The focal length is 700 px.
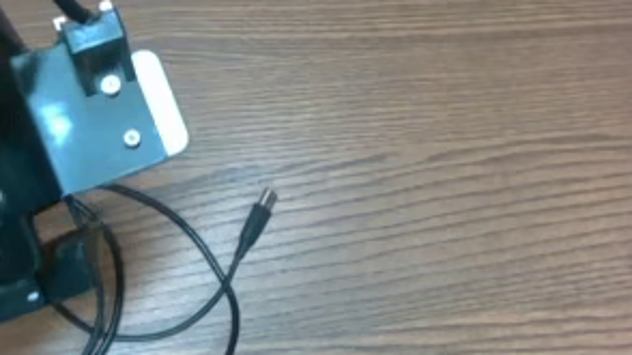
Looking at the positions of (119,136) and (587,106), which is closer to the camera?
(119,136)

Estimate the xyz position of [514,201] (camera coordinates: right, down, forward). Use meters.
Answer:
(0.139, 0.017, 0.512)

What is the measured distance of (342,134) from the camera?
50.2cm

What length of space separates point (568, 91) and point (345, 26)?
0.565 ft

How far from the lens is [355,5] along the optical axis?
0.530 metres

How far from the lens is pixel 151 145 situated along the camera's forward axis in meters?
0.246

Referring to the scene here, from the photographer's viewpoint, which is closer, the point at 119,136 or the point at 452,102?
the point at 119,136

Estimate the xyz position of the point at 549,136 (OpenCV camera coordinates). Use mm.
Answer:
(167, -29, 530)

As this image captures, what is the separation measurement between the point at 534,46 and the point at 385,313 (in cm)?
23.3

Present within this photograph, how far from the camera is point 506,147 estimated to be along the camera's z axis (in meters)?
0.521

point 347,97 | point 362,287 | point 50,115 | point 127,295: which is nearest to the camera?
point 50,115

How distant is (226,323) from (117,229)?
0.097 m

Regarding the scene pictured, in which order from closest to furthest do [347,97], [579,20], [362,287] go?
1. [362,287]
2. [347,97]
3. [579,20]

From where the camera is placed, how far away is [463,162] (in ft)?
1.683

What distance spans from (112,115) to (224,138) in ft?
0.801

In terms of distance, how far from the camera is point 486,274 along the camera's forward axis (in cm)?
49.5

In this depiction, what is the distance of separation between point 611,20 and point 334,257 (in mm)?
287

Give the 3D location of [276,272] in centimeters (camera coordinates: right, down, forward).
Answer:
(-2.8, 6.4, 46.9)

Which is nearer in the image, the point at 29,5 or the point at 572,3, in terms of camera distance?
the point at 29,5

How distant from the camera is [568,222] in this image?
1.690ft

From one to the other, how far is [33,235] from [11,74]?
0.200ft

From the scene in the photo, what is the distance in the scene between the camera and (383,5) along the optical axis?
1.753 ft

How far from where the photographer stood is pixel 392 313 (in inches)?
18.75
